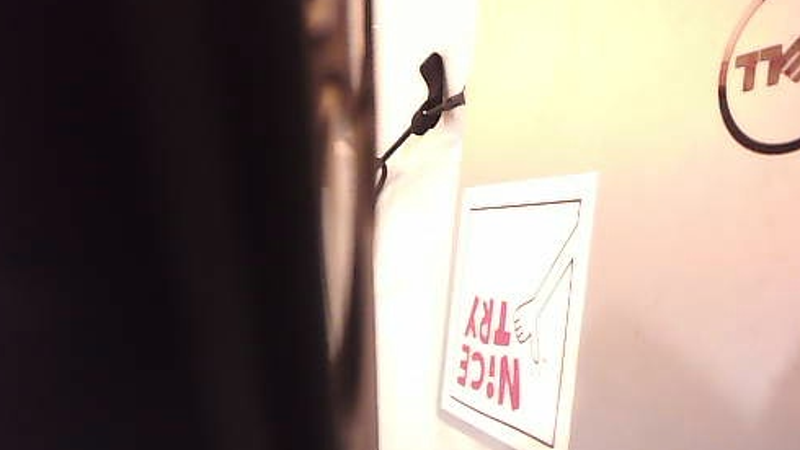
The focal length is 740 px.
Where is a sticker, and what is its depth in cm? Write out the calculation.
Location: (524, 230)
Edge pixels: (502, 441), (530, 181)
Span in the image = sqrt((530 - 502)^2 + (441 - 181)^2) = 262 px
Physical span ≈ 9.0 cm
Distance = focal length * physical span / span in the image = 740 * 9.0 / 262 = 25.4 cm
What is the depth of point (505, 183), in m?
0.272
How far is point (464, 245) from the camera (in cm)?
30.0
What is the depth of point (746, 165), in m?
0.169
